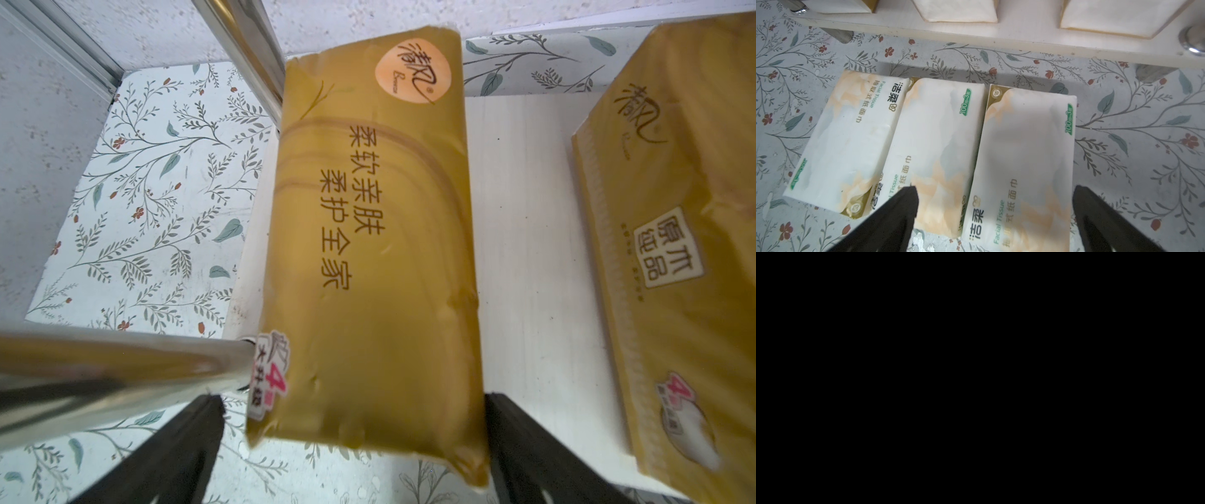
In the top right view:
Query: Report the distance the white tissue pack at (x=1025, y=141) lies ahead of the fingertips along the gripper's heading. No need to be exact.
Result: About 0.06 m.
Query: With a tolerance of 0.01 m, is the gripper pointed at the white tissue pack at (x=1025, y=141)? (Y/N)
Result: N.
